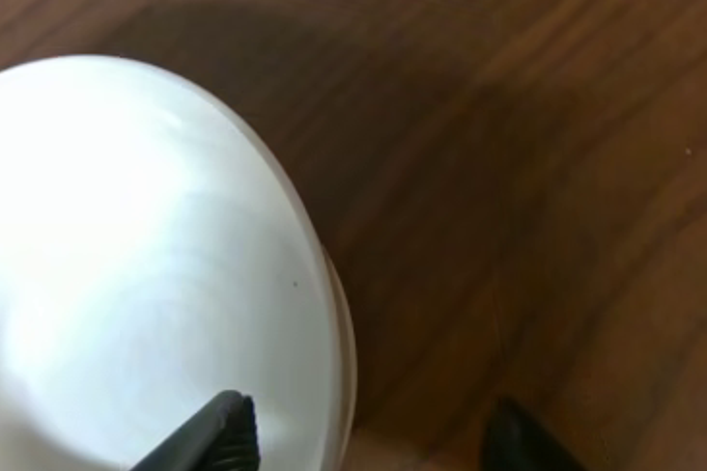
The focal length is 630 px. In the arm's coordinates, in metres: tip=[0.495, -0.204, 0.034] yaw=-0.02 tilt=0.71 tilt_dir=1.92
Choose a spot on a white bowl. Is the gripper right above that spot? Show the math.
White bowl: at (72, 277)
Where the gripper would land: (420, 423)
Offset right in the image ≈ -0.078 m
Offset up in the image ≈ 0.032 m
Image right, in the arm's axes = (cos(yaw), sin(yaw)) = (cos(-0.02), sin(-0.02)) = (1.000, -0.020)
Image up, in the arm's axes = (-sin(yaw), cos(yaw)) = (0.020, 1.000)
Move = offset right · image right + offset up · image up = -0.078 · (1.000, -0.020) + 0.032 · (0.020, 1.000) = (-0.077, 0.034) m
Goal = tip + move = (0.495, -0.204) + (-0.077, 0.034) = (0.418, -0.170) m
Length of the move = √((-0.077)² + 0.034²) = 0.084 m
Lined up (within 0.02 m)? 0.084 ≥ 0.02, so no
